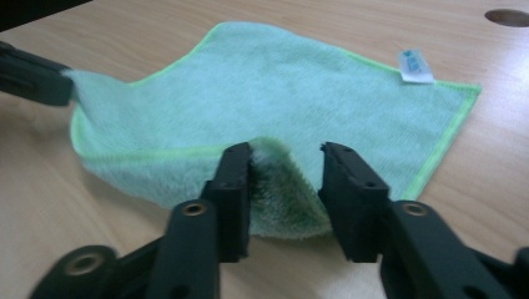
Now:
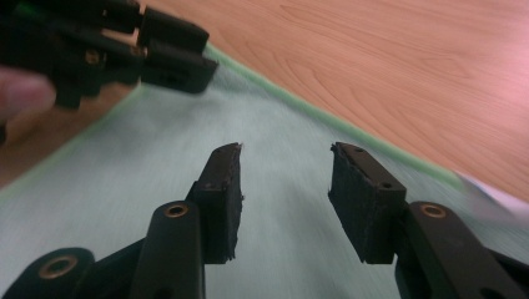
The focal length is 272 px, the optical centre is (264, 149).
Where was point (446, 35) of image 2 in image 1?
[389, 31]
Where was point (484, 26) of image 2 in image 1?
[412, 27]
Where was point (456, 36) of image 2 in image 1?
[395, 31]
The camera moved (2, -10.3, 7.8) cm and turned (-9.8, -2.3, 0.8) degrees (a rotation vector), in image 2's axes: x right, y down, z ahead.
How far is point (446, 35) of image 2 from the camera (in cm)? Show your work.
In image 1: (389, 31)
Lens distortion: small
Without the rotation = (389, 31) rotated by (9.8, 2.3, -0.8) degrees = (414, -35)
Shift in y = -35 − 35 = -70 px
Pixels from centre = -35 − 149 = -184 px
Depth = (focal length × move down − pixels from centre × move ahead) / shift = (272 × (-10.3) − (-184) × 7.8) / (-70) = (-2801.6 − (-1435.2)) / (-70) = -1366.4 / (-70) = 19.5 cm
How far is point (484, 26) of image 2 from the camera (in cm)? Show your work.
In image 1: (412, 27)
Lens distortion: small
Without the rotation = (412, 27) rotated by (9.8, 2.3, -0.8) degrees = (440, -41)
Shift in y = -41 − 26 = -67 px
Pixels from centre = -41 − 149 = -190 px
Depth = (focal length × move down − pixels from centre × move ahead) / shift = (272 × (-10.3) − (-190) × 7.8) / (-67) = (-2801.6 − (-1482)) / (-67) = -1319.6 / (-67) = 19.7 cm
